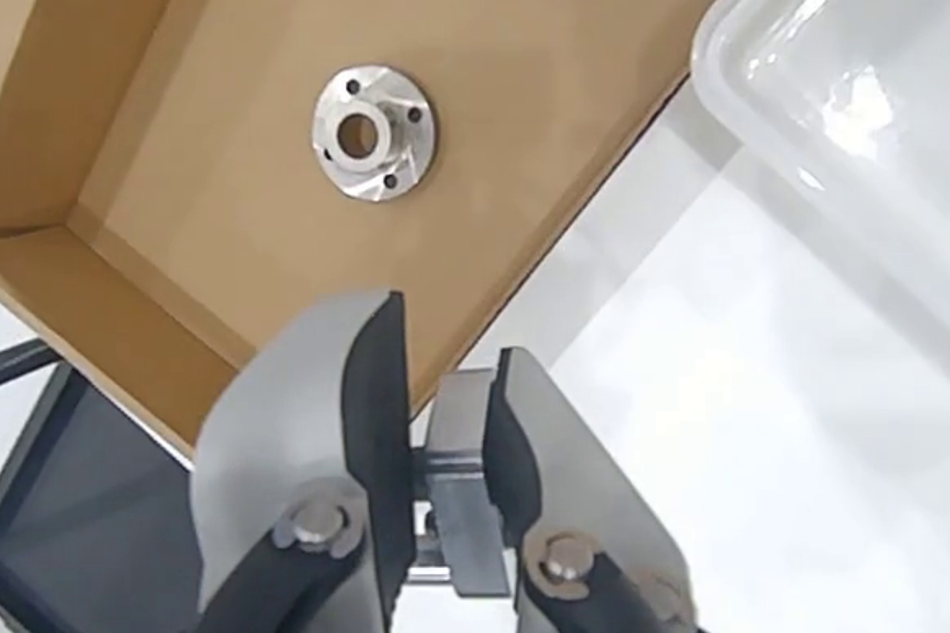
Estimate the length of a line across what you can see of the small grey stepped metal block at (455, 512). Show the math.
Actual size ~ 3.7 cm
Edge pixels: (446, 378), (462, 597)
Apparent size = sqrt((462 - 446)**2 + (597 - 378)**2) = 220 px
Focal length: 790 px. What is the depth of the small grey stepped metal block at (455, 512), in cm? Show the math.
Depth = focal length * actual size / apparent size = 790 * 3.7 / 220 = 13.3 cm
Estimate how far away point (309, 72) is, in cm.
33.6
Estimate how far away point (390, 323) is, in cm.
12.1
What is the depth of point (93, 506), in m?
0.68
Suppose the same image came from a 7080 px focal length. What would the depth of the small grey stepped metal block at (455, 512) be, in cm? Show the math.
Depth = focal length * actual size / apparent size = 7080 * 3.7 / 220 = 119.1 cm
